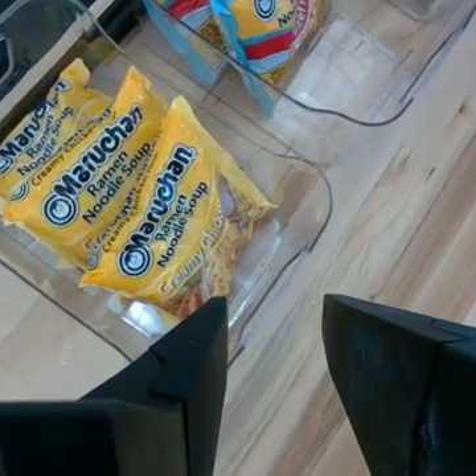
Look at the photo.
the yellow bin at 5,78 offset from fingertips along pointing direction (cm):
25.1
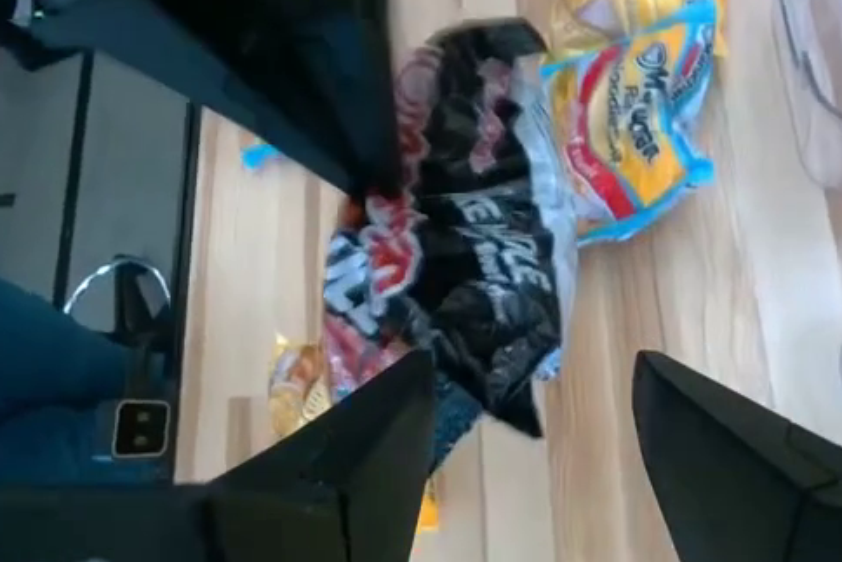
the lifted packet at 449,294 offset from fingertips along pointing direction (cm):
2.2
